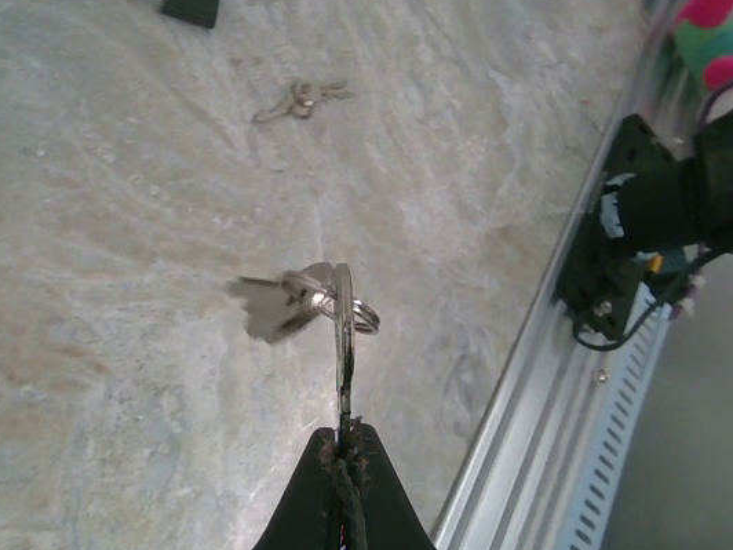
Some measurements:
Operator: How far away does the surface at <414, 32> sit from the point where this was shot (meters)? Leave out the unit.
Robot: 0.370
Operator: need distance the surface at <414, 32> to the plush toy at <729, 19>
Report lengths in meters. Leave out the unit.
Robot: 0.326
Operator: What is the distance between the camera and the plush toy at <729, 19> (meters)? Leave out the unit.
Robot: 0.498
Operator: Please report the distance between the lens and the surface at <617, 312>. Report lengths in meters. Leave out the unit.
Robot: 0.419
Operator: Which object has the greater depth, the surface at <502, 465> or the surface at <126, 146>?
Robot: surface at <502, 465>
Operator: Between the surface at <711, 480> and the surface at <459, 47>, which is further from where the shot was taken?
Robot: surface at <711, 480>
